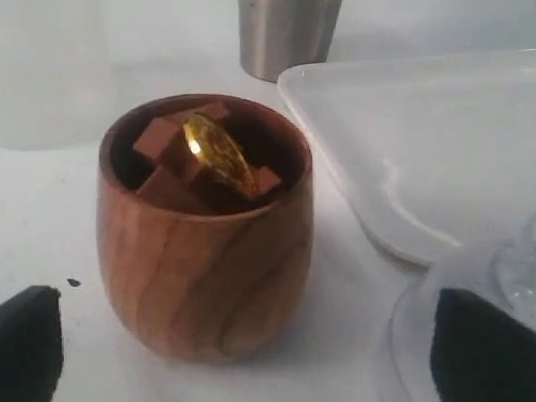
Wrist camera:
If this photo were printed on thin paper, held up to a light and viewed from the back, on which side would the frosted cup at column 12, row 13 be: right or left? right
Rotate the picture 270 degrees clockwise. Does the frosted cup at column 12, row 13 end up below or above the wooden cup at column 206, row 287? below
